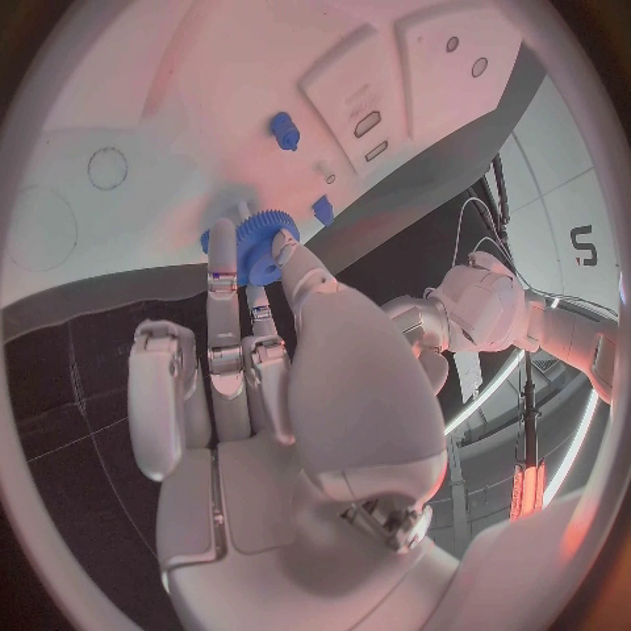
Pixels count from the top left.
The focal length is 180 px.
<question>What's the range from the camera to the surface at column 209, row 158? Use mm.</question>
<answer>83</answer>
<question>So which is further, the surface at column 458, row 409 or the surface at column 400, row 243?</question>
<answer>surface at column 458, row 409</answer>
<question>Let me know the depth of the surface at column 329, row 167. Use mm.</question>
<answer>137</answer>
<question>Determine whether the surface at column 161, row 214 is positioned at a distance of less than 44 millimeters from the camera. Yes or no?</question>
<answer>no</answer>
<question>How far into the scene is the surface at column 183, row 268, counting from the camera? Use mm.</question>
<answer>160</answer>
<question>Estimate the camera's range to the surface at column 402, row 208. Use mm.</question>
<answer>346</answer>
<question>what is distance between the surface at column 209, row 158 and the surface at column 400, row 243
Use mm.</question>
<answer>706</answer>
